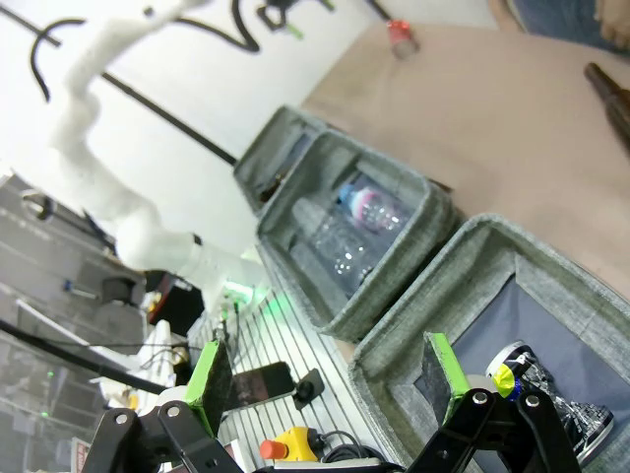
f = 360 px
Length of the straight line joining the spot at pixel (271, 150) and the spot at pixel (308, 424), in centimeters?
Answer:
About 64.9cm.
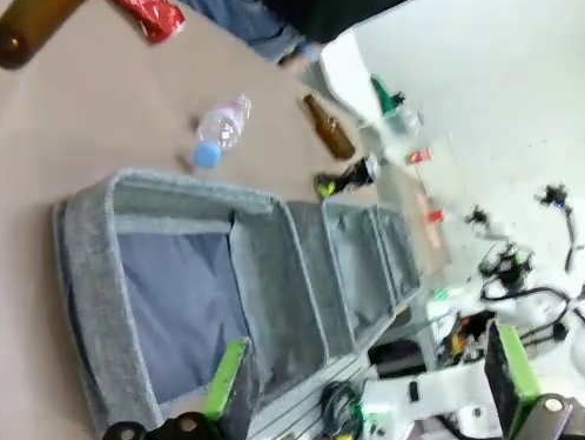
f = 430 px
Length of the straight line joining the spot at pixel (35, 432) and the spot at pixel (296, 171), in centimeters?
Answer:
About 64.6cm.
